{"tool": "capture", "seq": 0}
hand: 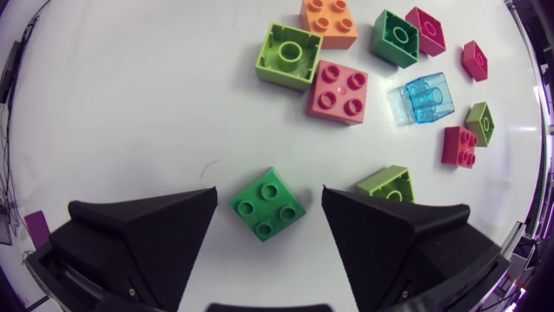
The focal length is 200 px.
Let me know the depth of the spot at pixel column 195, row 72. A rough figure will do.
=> around 5 inches
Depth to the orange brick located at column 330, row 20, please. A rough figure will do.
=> around 4 inches
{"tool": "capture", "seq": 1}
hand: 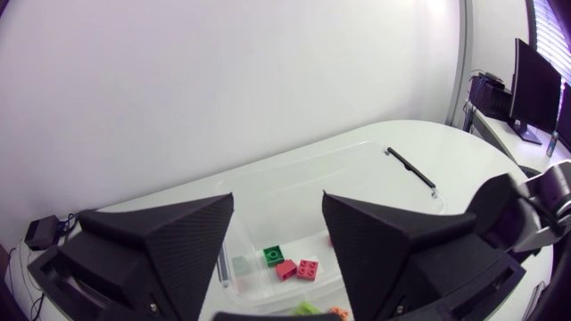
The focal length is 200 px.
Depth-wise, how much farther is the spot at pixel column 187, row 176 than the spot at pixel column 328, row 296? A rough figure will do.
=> around 11 inches
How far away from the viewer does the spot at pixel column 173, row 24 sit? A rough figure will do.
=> around 14 inches
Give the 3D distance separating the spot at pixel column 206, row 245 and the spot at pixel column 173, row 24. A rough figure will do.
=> around 18 inches
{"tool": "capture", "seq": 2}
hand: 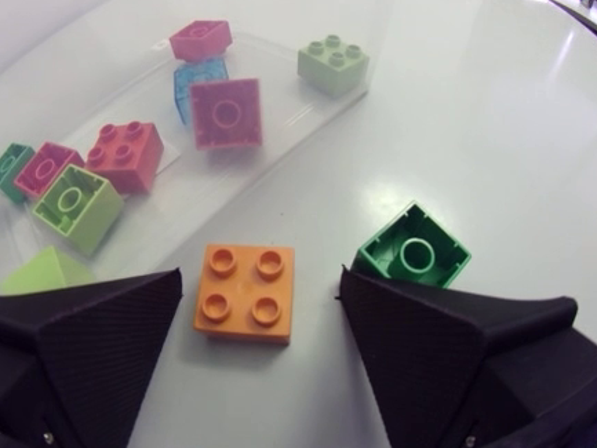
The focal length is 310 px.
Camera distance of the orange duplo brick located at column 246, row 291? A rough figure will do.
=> around 4 inches
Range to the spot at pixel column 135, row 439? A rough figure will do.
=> around 3 inches
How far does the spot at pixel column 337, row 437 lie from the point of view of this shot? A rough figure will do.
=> around 4 inches
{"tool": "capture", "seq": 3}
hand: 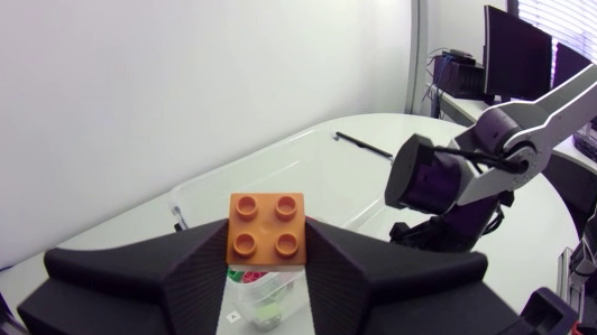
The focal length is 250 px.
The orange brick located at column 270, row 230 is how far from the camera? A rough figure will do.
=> around 4 inches
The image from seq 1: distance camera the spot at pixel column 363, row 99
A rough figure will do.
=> around 27 inches
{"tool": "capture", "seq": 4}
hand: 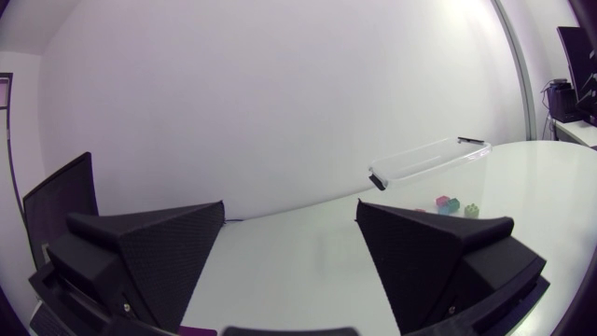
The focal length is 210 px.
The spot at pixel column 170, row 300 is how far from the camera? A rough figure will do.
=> around 2 inches
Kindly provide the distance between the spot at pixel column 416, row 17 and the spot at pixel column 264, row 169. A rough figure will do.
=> around 37 inches
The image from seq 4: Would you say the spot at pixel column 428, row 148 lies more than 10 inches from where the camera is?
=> yes
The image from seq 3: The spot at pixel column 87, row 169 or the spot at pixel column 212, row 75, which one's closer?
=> the spot at pixel column 87, row 169
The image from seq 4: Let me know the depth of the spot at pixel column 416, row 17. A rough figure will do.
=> around 27 inches
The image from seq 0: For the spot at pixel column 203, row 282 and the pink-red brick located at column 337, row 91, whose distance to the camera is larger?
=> the spot at pixel column 203, row 282
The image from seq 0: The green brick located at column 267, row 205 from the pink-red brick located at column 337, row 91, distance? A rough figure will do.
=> around 3 inches
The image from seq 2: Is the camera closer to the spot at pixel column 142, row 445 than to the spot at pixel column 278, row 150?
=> yes
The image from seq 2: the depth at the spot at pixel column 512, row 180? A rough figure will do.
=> around 6 inches
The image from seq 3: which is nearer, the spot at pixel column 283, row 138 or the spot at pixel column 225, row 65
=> the spot at pixel column 225, row 65
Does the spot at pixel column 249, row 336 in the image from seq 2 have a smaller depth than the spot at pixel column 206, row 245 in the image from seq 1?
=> no
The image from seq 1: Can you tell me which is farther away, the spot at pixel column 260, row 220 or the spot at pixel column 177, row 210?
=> the spot at pixel column 260, row 220
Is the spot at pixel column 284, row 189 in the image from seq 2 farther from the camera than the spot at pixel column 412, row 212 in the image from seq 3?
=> no
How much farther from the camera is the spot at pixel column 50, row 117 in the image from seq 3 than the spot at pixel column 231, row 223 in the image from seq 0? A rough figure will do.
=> 7 inches
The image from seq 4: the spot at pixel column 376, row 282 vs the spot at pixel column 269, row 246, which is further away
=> the spot at pixel column 269, row 246
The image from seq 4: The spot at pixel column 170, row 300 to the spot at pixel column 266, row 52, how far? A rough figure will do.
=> around 32 inches
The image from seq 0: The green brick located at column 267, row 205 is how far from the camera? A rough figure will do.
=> around 4 inches
